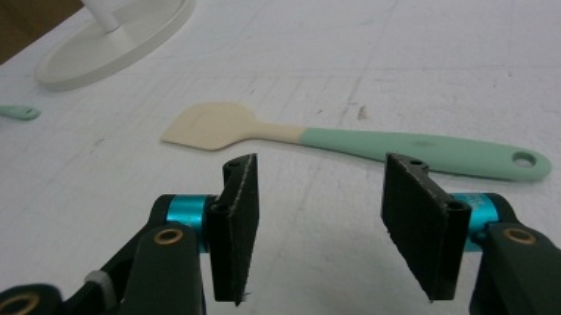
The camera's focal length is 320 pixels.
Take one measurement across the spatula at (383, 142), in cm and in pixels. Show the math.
Physical size ≈ 20.7 cm
Edges: (174, 122), (546, 159)
Size in pixels = √((546 - 174)² + (159 - 122)²) = 374 px
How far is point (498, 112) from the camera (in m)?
0.146
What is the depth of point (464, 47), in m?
0.182
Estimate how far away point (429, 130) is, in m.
0.152
